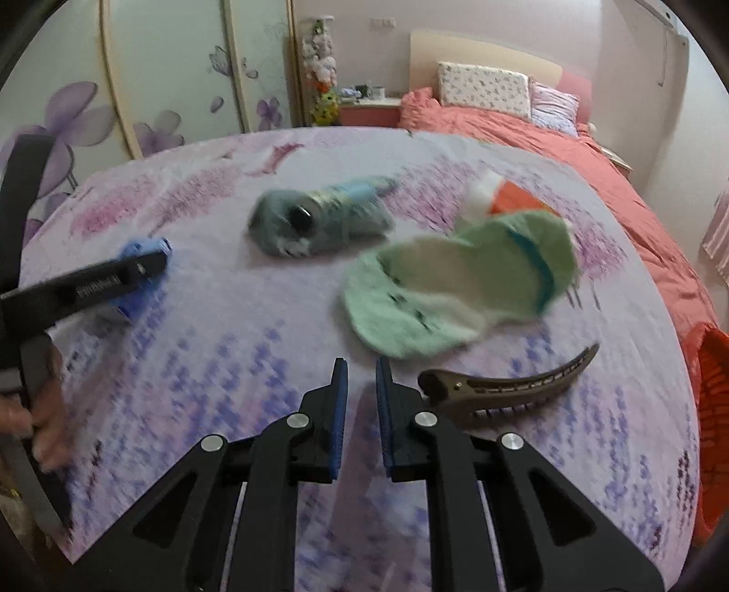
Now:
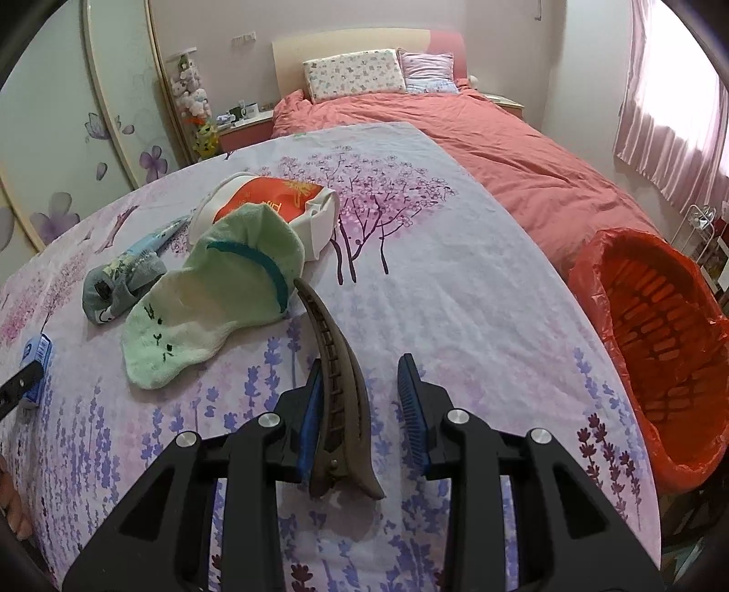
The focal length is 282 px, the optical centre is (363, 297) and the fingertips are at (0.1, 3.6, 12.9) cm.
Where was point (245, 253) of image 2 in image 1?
[531, 253]
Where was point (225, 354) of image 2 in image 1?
[487, 340]
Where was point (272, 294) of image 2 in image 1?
[538, 298]
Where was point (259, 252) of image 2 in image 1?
[540, 257]
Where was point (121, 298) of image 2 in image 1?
[331, 236]
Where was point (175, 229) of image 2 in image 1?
[389, 186]
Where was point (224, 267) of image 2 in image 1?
[501, 257]
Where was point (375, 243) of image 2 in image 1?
[587, 279]
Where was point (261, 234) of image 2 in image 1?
[554, 244]
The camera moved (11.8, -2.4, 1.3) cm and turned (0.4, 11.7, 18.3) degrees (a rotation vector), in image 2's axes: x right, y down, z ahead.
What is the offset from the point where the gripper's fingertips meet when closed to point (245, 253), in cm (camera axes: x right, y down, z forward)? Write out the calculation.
Match in image 1: (531, 253)
Lens distortion: too large to triangulate
Depth by eye ≈ 14.0 cm
Right of the camera ≈ -6.3 cm
Down from the camera ≈ -2.4 cm
From the fingertips = (right, down, depth) − fingertips = (-6.3, -2.4, 14.0) − (0.1, 3.6, 12.9) = (-6.4, -6.0, 1.1) cm
Between the fingers? no
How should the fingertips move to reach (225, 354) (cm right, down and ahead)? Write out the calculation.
Match in image 1: (487, 340)
Lens distortion: too large to triangulate
Depth by eye ≈ 13.9 cm
Right of the camera ≈ -7.6 cm
Down from the camera ≈ 3.1 cm
From the fingertips = (right, down, depth) − fingertips = (-7.6, 3.1, 13.9) − (0.1, 3.6, 12.9) = (-7.7, -0.5, 1.0) cm
Between the fingers? no
